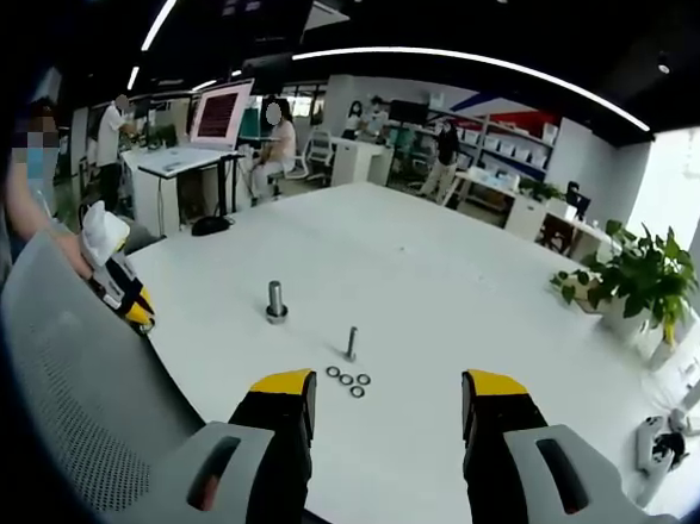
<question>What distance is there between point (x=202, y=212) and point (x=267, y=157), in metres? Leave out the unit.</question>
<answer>0.88</answer>
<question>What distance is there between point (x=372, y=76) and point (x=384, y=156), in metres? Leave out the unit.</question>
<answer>2.91</answer>
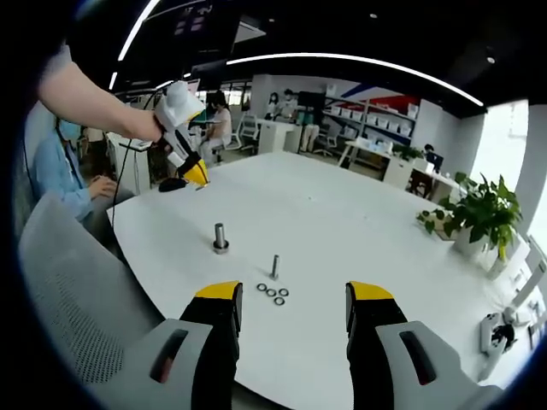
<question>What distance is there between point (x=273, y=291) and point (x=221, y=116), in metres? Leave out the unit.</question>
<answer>2.52</answer>
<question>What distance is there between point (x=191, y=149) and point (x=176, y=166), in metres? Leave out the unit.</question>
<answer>0.05</answer>
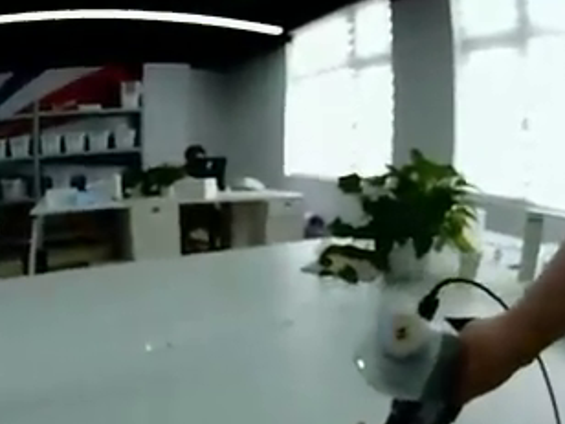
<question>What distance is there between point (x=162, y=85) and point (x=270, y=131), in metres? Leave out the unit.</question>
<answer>1.96</answer>
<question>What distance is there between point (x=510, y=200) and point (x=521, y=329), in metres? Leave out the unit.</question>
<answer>2.50</answer>
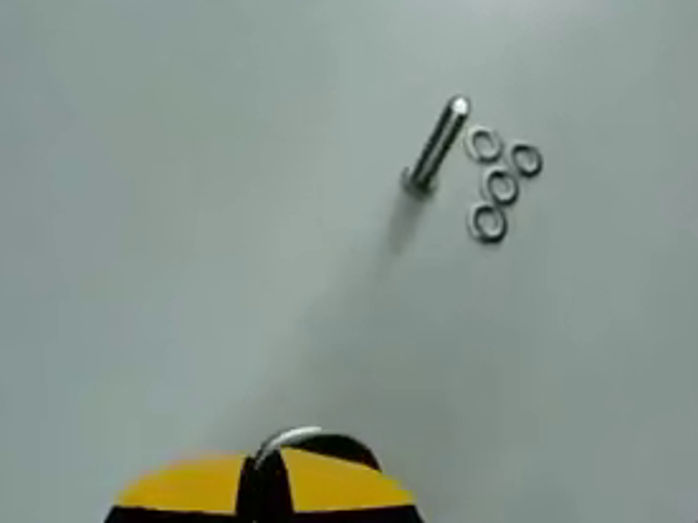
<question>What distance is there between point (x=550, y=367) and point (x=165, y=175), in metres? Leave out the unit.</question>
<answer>0.19</answer>
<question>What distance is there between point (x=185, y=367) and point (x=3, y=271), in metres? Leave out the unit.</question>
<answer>0.09</answer>
